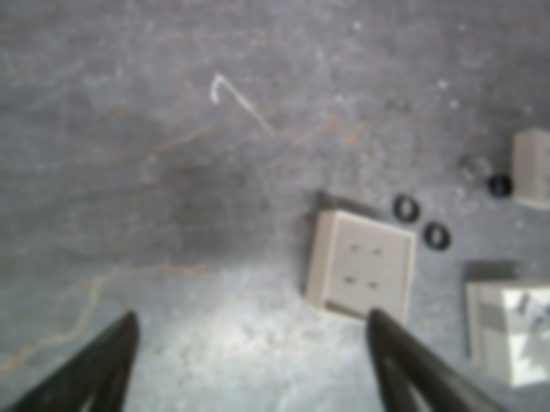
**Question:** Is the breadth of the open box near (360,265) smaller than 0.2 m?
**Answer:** yes

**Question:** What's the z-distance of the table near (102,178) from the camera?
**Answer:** 0.174 m

